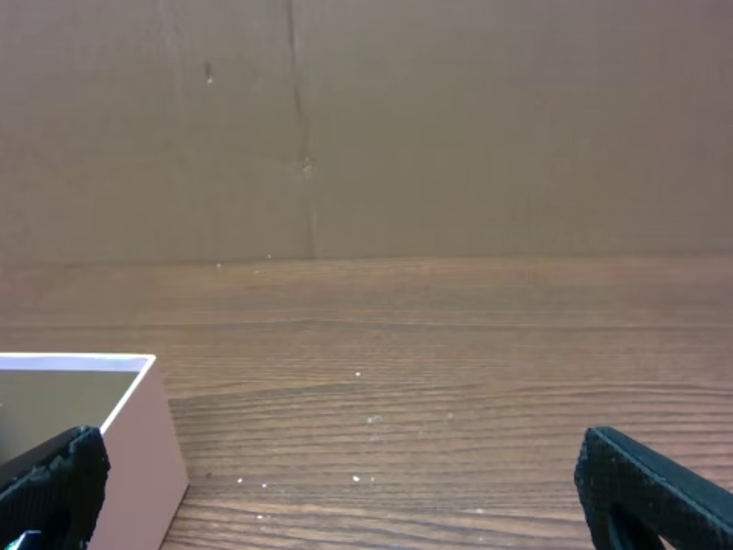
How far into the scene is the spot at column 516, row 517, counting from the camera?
about 29.6 cm
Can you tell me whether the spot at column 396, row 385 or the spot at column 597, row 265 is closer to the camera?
the spot at column 396, row 385
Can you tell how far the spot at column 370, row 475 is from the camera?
about 32.6 cm
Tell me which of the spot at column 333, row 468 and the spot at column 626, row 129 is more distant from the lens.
the spot at column 626, row 129
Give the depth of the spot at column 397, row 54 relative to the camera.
about 52.6 cm
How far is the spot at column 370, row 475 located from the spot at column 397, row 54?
about 41.8 cm
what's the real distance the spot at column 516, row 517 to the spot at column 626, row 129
about 43.6 cm
